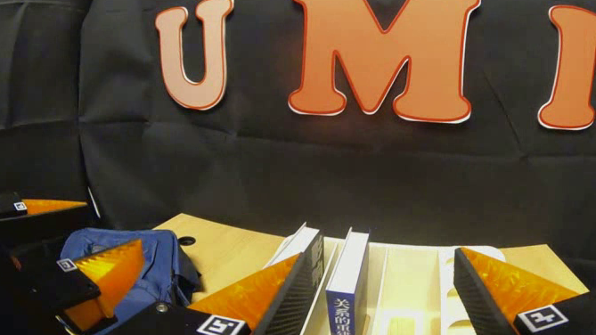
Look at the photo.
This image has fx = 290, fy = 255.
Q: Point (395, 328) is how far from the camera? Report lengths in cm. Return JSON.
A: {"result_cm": 39.2}
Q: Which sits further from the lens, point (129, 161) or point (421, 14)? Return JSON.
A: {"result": "point (129, 161)"}
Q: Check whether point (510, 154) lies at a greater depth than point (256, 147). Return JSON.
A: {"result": false}
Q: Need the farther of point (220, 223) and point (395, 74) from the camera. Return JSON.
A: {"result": "point (220, 223)"}
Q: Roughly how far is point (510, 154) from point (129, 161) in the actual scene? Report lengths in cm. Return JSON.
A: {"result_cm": 98.7}
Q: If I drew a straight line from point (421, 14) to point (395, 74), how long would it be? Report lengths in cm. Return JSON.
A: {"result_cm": 13.2}
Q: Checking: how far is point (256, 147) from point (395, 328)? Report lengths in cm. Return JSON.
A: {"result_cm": 50.4}
